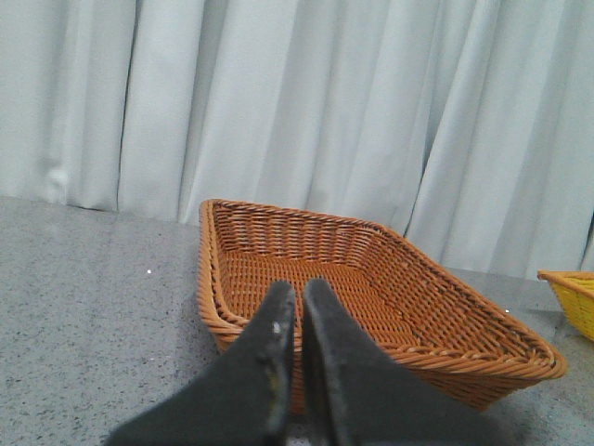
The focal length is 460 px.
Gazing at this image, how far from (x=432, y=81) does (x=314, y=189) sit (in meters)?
0.23

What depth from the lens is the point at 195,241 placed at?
589 mm

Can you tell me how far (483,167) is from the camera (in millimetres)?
734

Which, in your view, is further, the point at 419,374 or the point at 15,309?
the point at 15,309

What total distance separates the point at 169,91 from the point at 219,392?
0.58m

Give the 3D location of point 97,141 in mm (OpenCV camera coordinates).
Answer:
(-259, -81, 598)

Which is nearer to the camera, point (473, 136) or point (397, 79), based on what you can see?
point (397, 79)

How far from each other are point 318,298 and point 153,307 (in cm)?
32.5

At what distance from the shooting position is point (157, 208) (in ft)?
2.09

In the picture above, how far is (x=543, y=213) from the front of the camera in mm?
767

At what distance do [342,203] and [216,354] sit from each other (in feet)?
1.26

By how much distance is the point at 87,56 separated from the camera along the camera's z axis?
567 millimetres

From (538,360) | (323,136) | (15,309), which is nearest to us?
(538,360)

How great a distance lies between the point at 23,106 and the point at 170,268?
0.971ft

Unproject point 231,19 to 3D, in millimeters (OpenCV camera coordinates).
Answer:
(-86, -241, 598)

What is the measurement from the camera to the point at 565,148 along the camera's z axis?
2.476ft

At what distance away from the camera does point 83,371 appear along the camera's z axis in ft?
0.96

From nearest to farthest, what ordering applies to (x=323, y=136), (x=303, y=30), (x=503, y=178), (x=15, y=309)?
1. (x=15, y=309)
2. (x=303, y=30)
3. (x=323, y=136)
4. (x=503, y=178)

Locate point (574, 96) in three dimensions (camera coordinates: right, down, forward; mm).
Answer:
(441, -172, 734)

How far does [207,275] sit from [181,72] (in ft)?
1.22

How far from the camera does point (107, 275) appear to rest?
17.08 inches

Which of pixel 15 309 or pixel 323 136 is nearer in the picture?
pixel 15 309

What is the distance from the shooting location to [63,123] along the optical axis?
589mm
